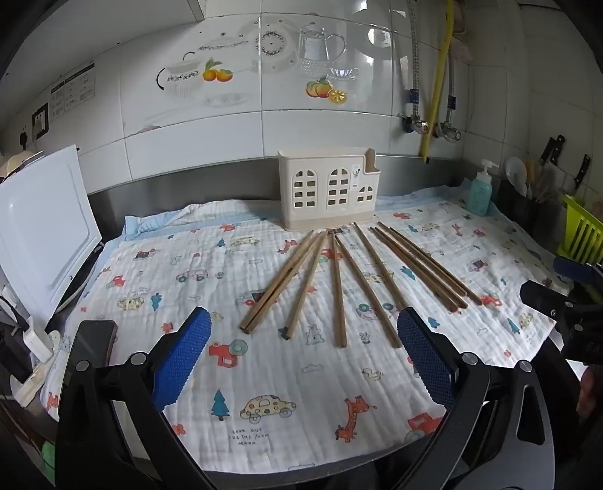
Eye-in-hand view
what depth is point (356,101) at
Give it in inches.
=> Close to 18.6 inches.
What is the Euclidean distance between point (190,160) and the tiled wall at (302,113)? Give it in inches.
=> I get 10.7 inches.
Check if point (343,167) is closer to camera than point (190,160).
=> Yes.
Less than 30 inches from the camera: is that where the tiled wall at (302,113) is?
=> Yes.
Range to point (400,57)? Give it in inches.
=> It's roughly 16.5 inches from the lens.
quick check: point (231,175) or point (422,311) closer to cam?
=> Should be point (422,311).
